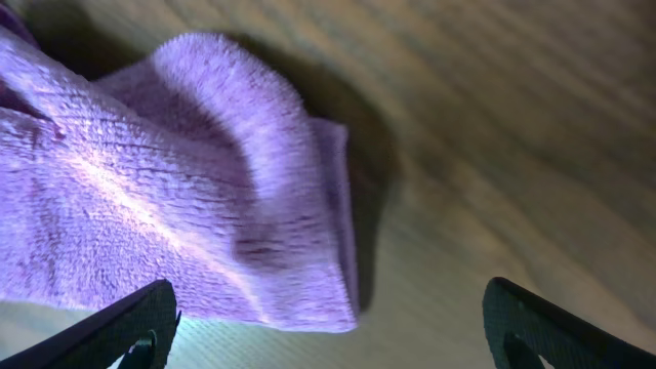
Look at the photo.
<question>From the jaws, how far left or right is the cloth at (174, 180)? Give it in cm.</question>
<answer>Looks like 5.8 cm left.</answer>
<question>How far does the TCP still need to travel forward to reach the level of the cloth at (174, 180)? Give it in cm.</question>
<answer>Roughly 4.5 cm ahead of the tips.</answer>
